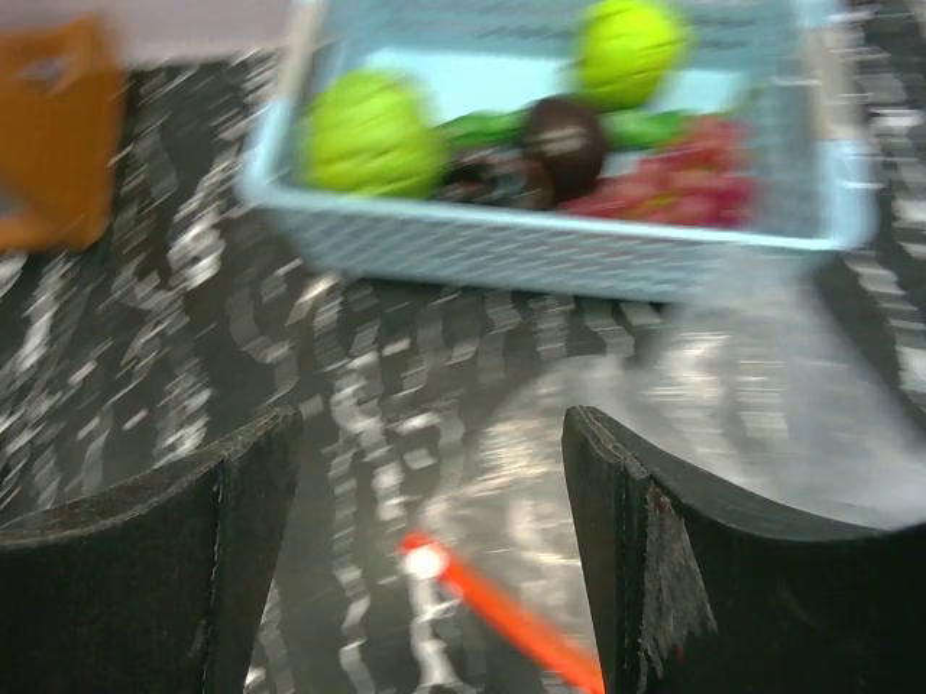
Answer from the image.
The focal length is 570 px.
1. Do the jaws appear to the right of the light-blue basket at (x=549, y=252)?
Nope.
2. Looking across the image horizontally, which side of the gripper fingers is the orange zip at (x=492, y=607) on?
right
3. Measured from the light-blue basket at (x=549, y=252), is the orange zip at (x=492, y=607) up or down in the camera frame?
down
